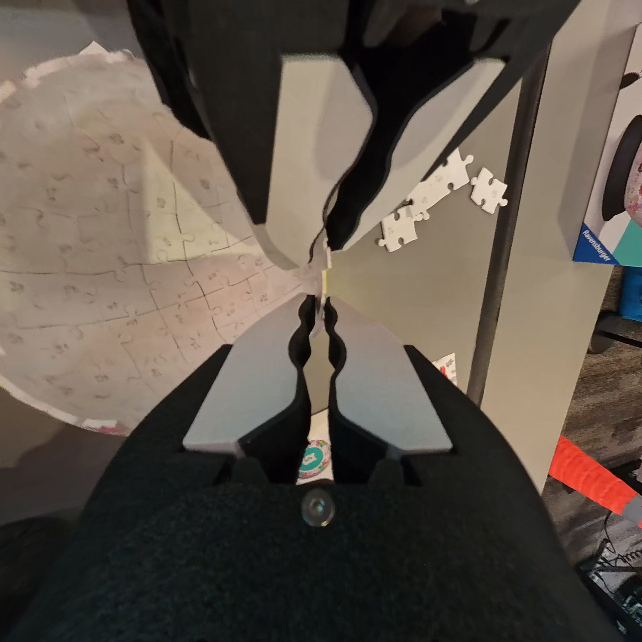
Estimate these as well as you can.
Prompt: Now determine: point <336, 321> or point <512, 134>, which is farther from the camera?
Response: point <512, 134>

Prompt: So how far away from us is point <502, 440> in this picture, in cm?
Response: 6.5

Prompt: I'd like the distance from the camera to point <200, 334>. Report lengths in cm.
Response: 16.6

